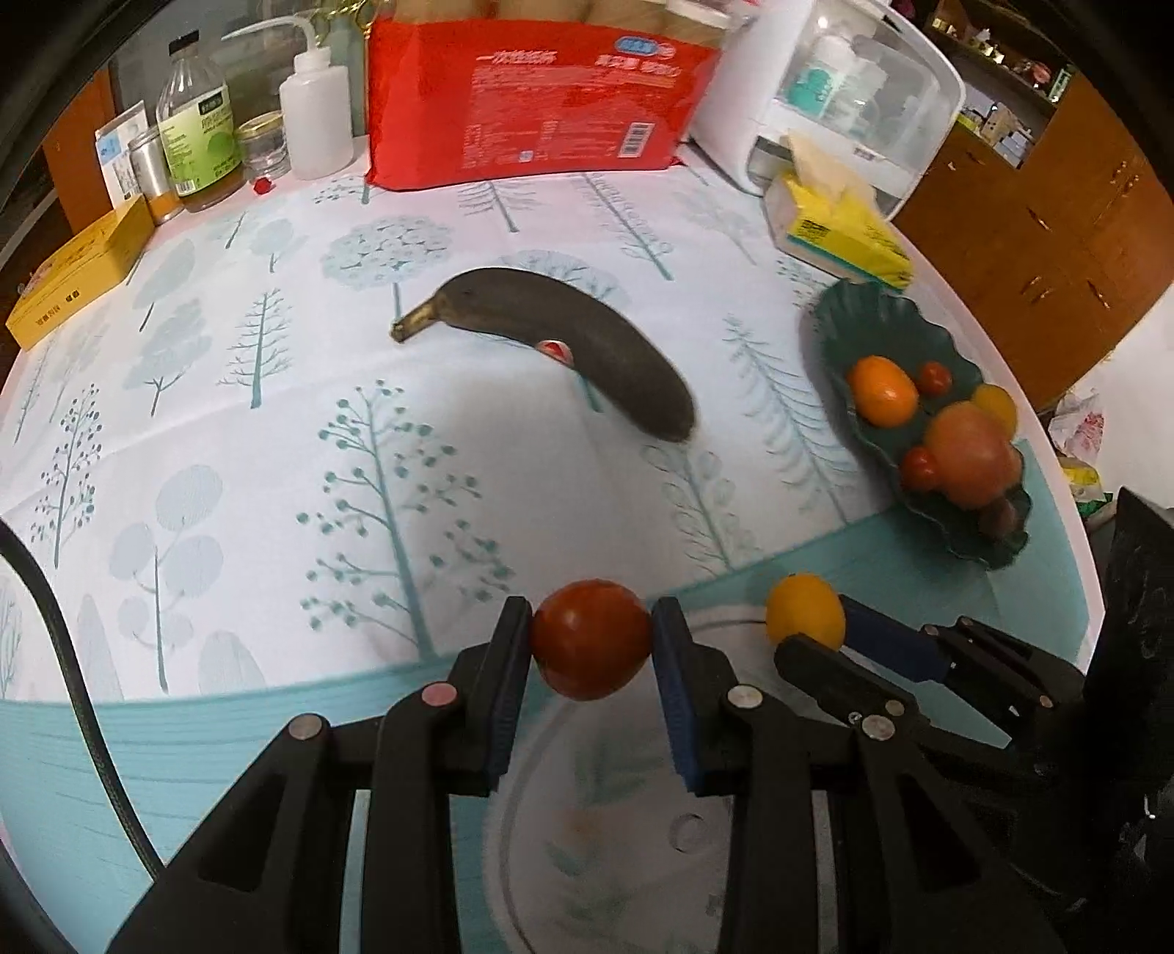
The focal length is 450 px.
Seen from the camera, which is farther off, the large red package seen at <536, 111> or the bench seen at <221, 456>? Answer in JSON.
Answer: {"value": "large red package"}
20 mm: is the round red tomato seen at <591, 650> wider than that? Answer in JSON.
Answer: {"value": true}
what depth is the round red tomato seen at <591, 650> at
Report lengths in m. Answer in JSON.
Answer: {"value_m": 0.107}
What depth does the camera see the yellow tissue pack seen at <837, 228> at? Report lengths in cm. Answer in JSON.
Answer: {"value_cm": 28.0}
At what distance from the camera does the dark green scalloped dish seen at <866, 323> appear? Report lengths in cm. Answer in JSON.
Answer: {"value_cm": 27.9}
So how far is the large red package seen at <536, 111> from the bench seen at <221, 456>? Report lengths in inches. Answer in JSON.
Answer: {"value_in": 11.8}
